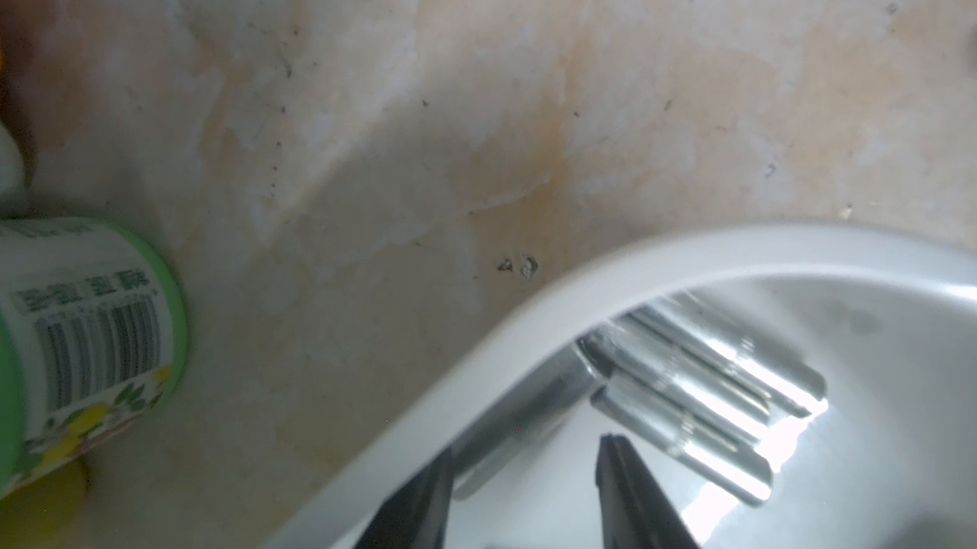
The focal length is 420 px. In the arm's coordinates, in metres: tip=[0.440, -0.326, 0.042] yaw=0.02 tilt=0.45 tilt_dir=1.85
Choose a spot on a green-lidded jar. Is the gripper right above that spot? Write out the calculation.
Green-lidded jar: pixel (70, 304)
Where the gripper would land: (538, 436)
Error right in the image ≈ -0.112 m
Error up in the image ≈ 0.032 m
Image right, in the arm's axes = (cos(yaw), sin(yaw)) = (cos(0.02), sin(0.02)) = (1.000, 0.020)
Image up, in the arm's axes = (-sin(yaw), cos(yaw)) = (-0.020, 1.000)
Move = error right × image right + error up × image up = -0.112 × (1.000, 0.020) + 0.032 × (-0.020, 1.000) = (-0.113, 0.030) m
Goal = tip + move = (0.440, -0.326) + (-0.113, 0.030) = (0.327, -0.296) m
Length of the move = √((-0.113)² + 0.030²) = 0.117 m
Lined up (within 0.02 m)? 0.117 ≥ 0.02, so no
